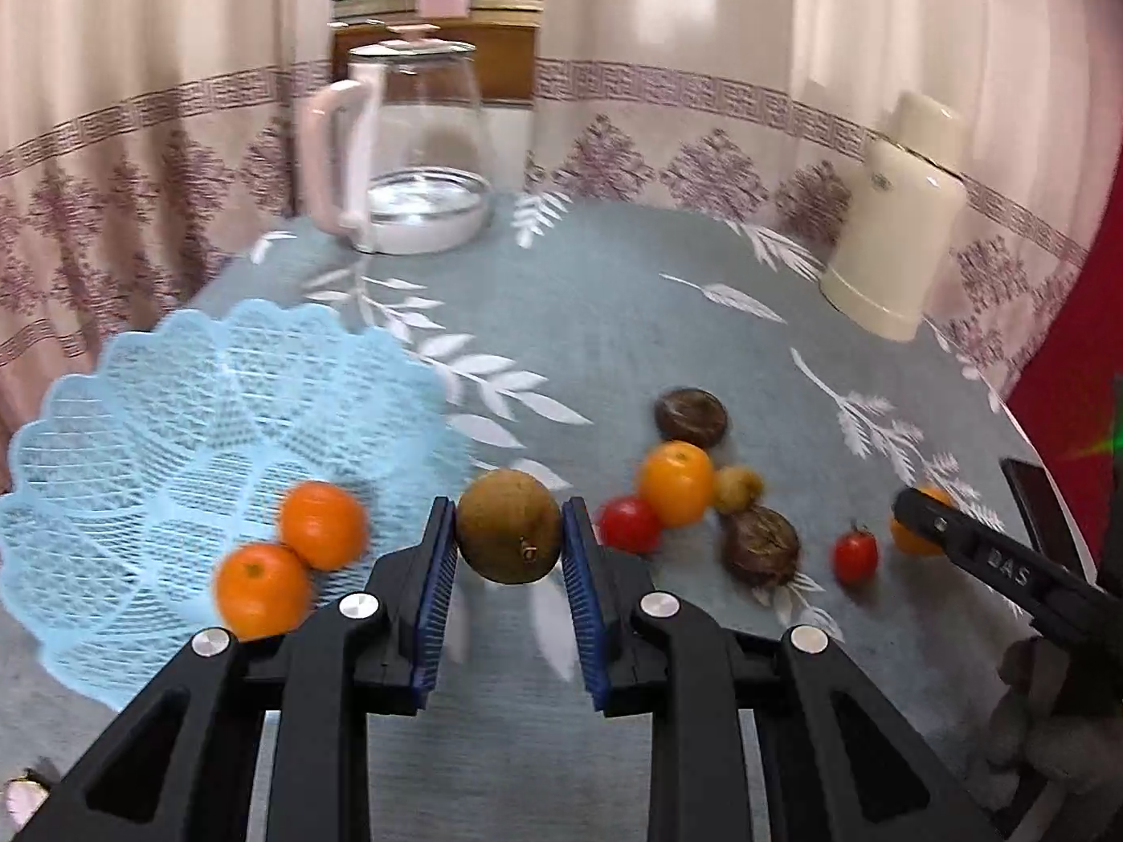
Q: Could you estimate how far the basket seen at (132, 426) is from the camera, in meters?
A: Around 0.206 meters.
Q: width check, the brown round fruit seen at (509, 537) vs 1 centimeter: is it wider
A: Yes.
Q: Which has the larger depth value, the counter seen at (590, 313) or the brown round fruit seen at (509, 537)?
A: It would be the counter.
